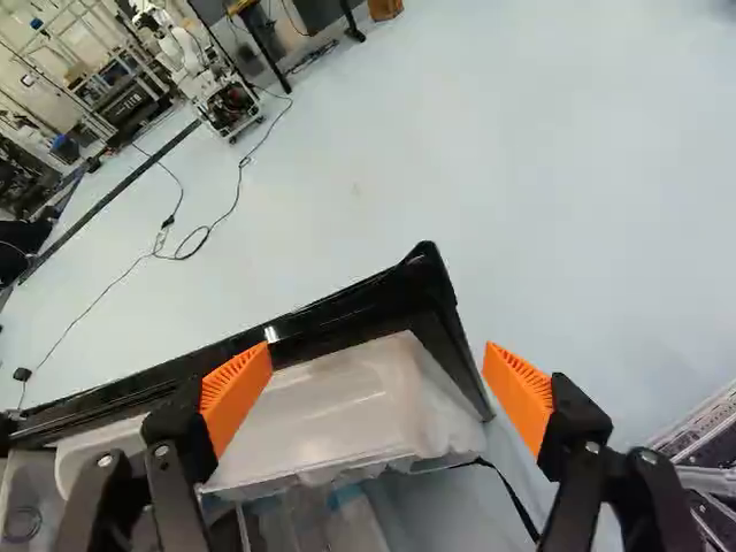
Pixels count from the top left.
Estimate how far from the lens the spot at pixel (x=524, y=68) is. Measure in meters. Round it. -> Roughly 1.54 m.
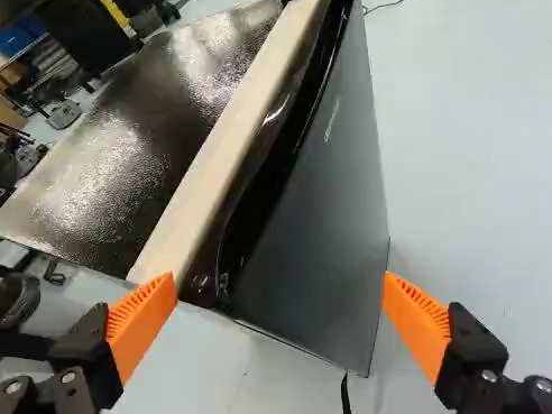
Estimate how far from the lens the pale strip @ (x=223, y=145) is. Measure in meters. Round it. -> Roughly 0.25 m.
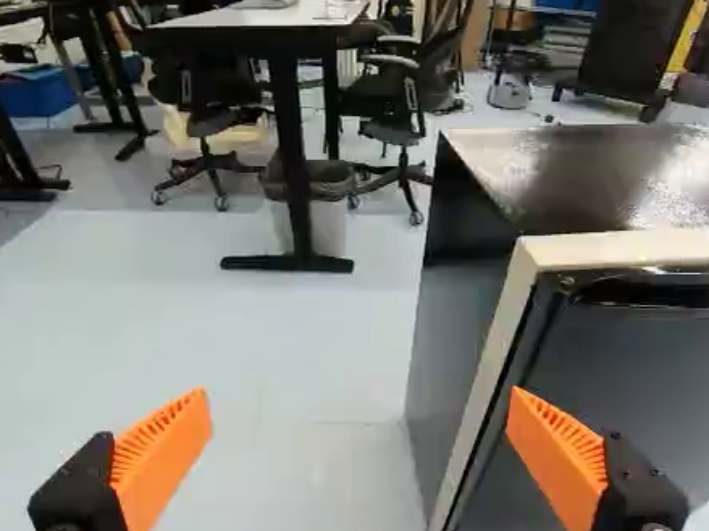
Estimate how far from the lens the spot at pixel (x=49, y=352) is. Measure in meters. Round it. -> Roughly 1.31 m.
